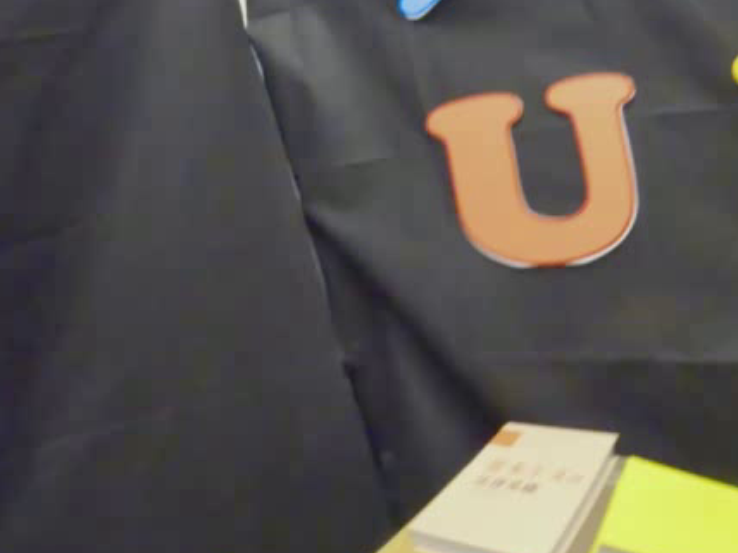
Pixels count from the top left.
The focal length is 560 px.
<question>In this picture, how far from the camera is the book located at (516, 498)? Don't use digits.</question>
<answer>fifty-three centimetres</answer>
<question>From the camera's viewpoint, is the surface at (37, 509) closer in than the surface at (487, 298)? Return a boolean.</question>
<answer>true</answer>
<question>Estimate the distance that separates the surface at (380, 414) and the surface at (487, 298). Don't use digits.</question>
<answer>thirty-three centimetres</answer>
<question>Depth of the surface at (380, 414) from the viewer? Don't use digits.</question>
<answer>ninety-eight centimetres</answer>
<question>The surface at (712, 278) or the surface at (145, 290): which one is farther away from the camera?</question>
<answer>the surface at (145, 290)</answer>
